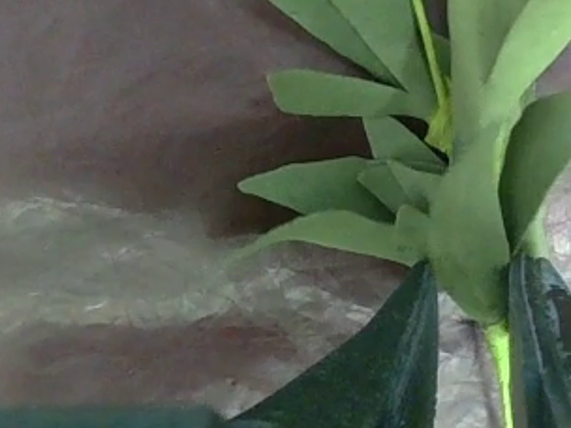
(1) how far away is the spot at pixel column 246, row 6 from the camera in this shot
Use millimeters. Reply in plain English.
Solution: The camera is separated from the spot at pixel column 246, row 6 by 126 millimeters.
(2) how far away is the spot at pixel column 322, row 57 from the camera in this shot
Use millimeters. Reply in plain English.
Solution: The camera is separated from the spot at pixel column 322, row 57 by 129 millimeters.
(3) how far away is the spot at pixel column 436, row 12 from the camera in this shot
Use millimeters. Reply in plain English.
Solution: The camera is separated from the spot at pixel column 436, row 12 by 125 millimeters.
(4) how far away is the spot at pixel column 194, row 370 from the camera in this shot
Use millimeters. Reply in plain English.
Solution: The camera is separated from the spot at pixel column 194, row 370 by 146 millimeters.
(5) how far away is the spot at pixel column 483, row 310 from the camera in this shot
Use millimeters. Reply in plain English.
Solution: The camera is separated from the spot at pixel column 483, row 310 by 139 millimeters.
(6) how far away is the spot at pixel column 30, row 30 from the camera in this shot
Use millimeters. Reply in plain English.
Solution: The camera is separated from the spot at pixel column 30, row 30 by 124 millimeters.
